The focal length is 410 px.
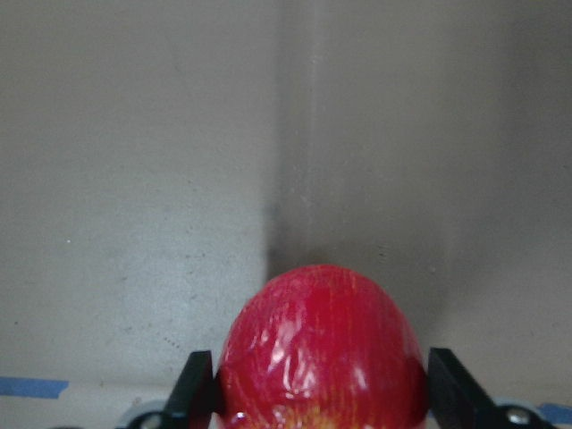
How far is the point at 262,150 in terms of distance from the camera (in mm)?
182

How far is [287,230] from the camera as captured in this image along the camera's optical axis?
186 mm

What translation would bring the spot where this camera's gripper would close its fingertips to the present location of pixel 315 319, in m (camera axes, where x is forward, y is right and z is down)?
(-0.020, -0.003, -0.024)

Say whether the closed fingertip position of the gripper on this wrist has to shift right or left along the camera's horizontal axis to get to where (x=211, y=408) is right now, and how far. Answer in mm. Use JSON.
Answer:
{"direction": "left", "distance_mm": 39}

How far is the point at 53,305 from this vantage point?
200 millimetres

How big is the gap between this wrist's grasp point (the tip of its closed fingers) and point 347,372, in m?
0.030

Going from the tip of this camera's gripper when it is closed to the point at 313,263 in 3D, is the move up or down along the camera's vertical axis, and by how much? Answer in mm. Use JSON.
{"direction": "up", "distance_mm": 37}

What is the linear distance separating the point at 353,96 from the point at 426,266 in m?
0.081

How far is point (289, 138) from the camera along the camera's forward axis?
18.1cm

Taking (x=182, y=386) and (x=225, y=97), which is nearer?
(x=182, y=386)

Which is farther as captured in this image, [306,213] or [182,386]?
[306,213]

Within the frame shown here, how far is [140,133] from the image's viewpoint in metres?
0.185

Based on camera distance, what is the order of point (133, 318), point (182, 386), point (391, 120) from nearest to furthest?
point (182, 386) → point (391, 120) → point (133, 318)

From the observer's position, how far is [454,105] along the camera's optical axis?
174 mm

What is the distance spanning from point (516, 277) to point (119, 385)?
0.633 ft

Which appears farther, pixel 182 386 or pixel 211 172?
pixel 211 172

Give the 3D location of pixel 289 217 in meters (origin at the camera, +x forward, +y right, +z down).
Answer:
(0.185, -0.001, 0.003)

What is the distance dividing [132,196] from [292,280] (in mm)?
87

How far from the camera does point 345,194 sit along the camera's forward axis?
0.182 m

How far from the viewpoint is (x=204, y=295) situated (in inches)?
7.60

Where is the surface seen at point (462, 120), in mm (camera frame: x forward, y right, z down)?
(174, 72, -39)

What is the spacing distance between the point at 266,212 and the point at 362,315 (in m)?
0.066

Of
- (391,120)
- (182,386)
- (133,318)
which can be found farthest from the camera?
(133,318)

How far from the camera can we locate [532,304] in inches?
7.16

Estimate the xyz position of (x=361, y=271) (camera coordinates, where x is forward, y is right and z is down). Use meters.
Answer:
(0.186, 0.031, 0.027)

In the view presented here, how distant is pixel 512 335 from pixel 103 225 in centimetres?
19.3

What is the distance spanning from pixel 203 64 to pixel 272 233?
8.0 cm
